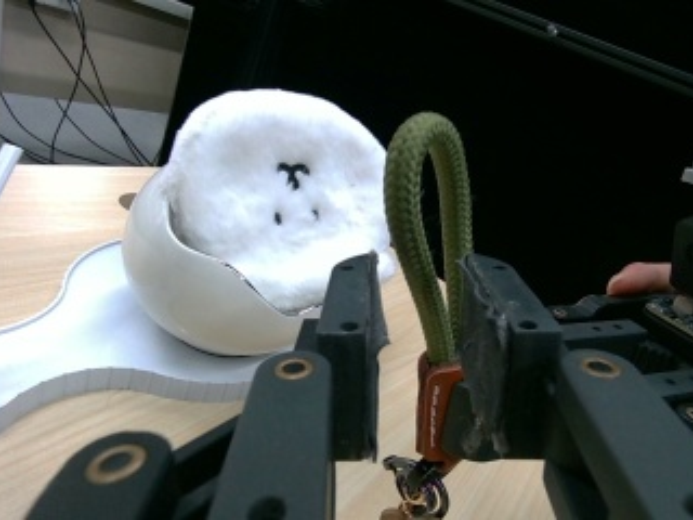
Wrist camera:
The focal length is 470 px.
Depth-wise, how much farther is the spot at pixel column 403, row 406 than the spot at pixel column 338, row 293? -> 9.6 inches, approximately.
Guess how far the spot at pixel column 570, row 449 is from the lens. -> It's roughly 2.7 inches from the lens.
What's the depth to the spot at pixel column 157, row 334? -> 11.4 inches, roughly.
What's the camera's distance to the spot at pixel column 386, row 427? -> It's 12.2 inches away.
